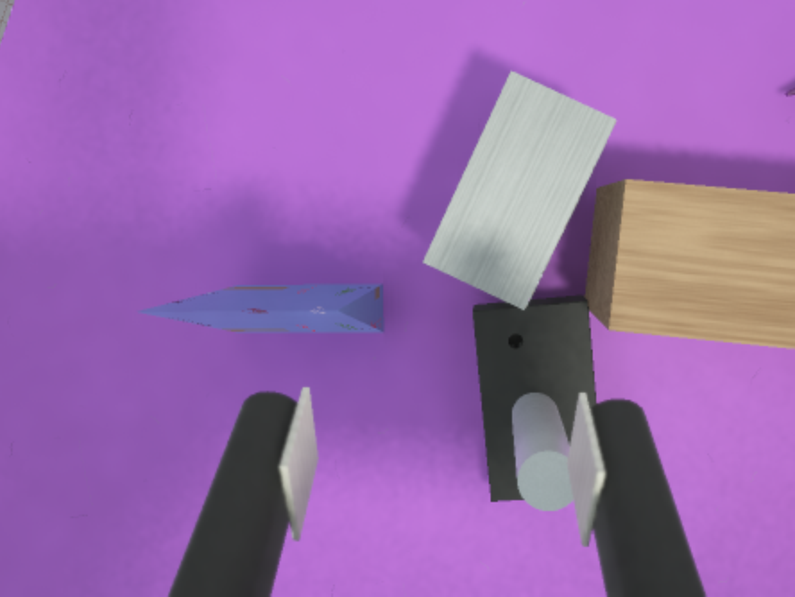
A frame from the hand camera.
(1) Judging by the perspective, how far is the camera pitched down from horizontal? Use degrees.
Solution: 79
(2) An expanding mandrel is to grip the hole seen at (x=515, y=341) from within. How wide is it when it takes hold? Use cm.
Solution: 0.6
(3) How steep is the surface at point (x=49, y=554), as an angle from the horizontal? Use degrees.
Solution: 0
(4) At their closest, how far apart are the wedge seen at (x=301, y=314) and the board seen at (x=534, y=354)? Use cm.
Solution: 3.8
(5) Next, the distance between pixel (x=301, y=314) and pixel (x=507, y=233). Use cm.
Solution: 7.1
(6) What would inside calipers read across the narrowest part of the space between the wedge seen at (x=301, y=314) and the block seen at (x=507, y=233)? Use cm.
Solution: 2.7
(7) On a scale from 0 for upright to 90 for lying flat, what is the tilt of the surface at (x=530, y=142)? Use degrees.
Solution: 90
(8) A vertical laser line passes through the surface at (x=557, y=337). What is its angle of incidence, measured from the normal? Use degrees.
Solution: 0
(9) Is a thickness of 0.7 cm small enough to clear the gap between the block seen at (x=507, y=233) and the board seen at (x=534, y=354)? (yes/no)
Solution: no
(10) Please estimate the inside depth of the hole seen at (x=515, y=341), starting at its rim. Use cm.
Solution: 0.8
